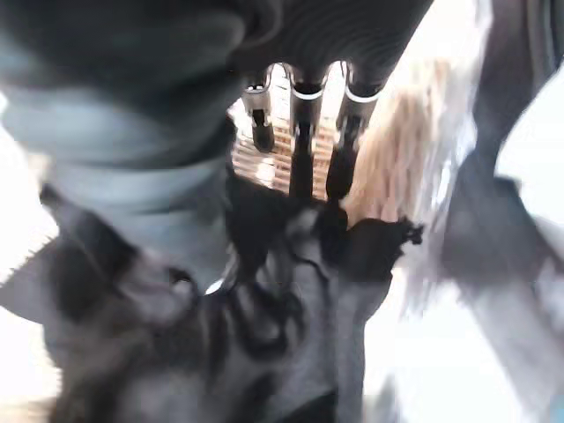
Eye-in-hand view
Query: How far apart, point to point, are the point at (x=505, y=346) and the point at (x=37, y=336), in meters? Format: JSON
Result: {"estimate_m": 0.302}
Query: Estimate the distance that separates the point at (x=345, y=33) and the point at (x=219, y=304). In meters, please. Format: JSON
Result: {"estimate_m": 0.121}
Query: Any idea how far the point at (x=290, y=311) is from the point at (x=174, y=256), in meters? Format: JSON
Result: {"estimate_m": 0.066}
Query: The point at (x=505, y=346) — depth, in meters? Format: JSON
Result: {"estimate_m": 0.179}
